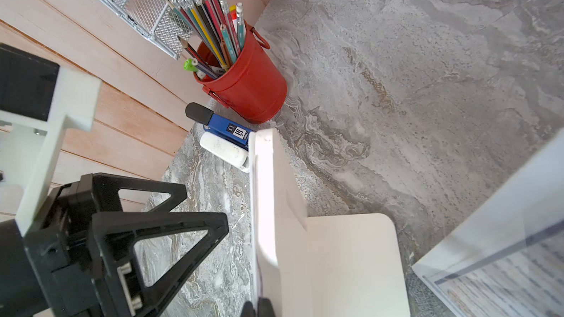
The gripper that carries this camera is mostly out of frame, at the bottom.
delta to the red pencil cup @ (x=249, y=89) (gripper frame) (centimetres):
left 2 / up 4 / forward 28
